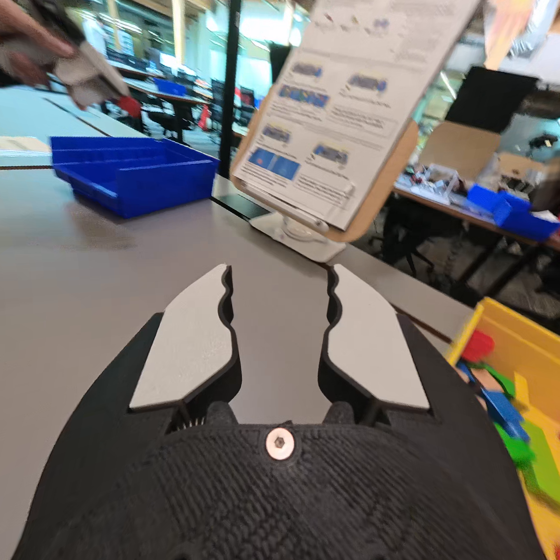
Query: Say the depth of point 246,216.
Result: About 63.7 cm
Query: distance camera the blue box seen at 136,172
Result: About 45.1 cm
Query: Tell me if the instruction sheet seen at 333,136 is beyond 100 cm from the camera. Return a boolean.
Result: False
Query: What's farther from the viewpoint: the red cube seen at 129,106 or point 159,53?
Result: Point 159,53
